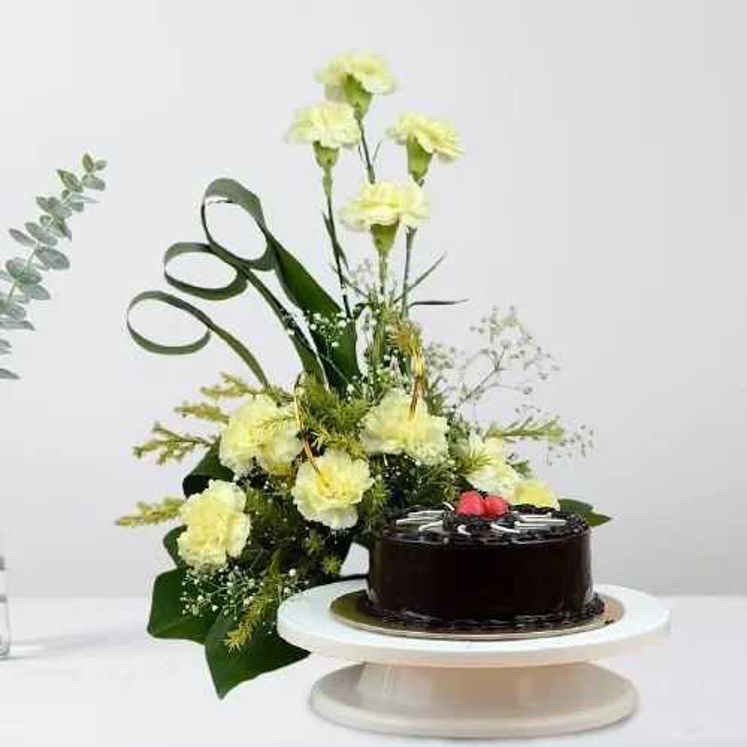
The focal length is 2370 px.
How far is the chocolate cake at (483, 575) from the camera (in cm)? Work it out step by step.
Endpoints: (367, 573), (592, 573)
True span ≈ 15.8 cm
Apparent span = 592 − 367 = 225 px
Distance = focal length × true span ÷ apparent span = 2370 × 15.8 ÷ 225 = 166.4 cm
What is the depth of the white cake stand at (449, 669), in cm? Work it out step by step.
Endpoints: (277, 628), (666, 635)
True span ≈ 27.0 cm
Apparent span = √((666 − 277)² + (635 − 628)²) = 389 px
Distance = focal length × true span ÷ apparent span = 2370 × 27.0 ÷ 389 = 164.5 cm
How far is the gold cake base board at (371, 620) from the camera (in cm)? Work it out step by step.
Endpoints: (329, 613), (620, 616)
True span ≈ 20.1 cm
Apparent span = √((620 − 329)² + (616 − 613)²) = 291 px
Distance = focal length × true span ÷ apparent span = 2370 × 20.1 ÷ 291 = 163.7 cm
